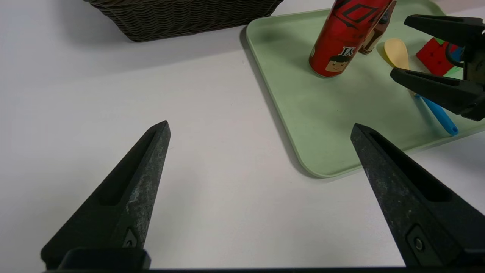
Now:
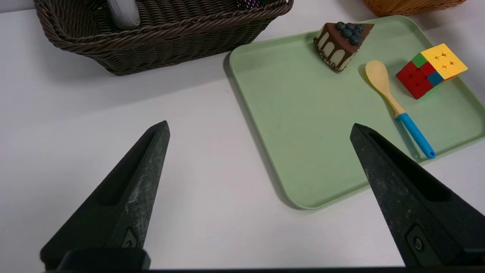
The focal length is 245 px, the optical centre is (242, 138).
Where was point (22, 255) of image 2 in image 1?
[35, 203]
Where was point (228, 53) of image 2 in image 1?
[244, 26]
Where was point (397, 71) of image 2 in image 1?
[417, 51]
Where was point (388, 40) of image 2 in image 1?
hidden
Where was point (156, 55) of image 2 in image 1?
[174, 20]
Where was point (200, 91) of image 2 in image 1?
[215, 60]
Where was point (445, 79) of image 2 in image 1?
hidden
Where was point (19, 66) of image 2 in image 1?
[40, 29]
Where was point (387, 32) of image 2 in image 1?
[408, 14]
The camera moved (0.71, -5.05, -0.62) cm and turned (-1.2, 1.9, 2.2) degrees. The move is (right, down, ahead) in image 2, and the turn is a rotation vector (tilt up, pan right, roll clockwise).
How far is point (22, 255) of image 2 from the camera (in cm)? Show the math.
In image 1: (35, 203)
Lens distortion: small
Without the rotation = (35, 203) rotated by (1.2, -1.9, -2.2) degrees = (25, 208)
Parallax in y = 208 − 255 = -47 px
Pixels from centre = 208 − 138 = 70 px
Depth = (focal length × move down − pixels from centre × move ahead) / parallax = (245 × (-5.05) − 70 × (-0.62)) / (-47) = (-1237.25 − (-43.4)) / (-47) = -1193.85 / (-47) = 25.4 cm
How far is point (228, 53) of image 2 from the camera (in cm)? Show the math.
In image 1: (244, 26)
Lens distortion: small
Without the rotation = (244, 26) rotated by (1.2, -1.9, -2.2) degrees = (231, 20)
Parallax in y = 20 − 53 = -33 px
Pixels from centre = 20 − 138 = -118 px
Depth = (focal length × move down − pixels from centre × move ahead) / parallax = (245 × (-5.05) − (-118) × (-0.62)) / (-33) = (-1237.25 − 73.16) / (-33) = -1310.41 / (-33) = 39.7 cm
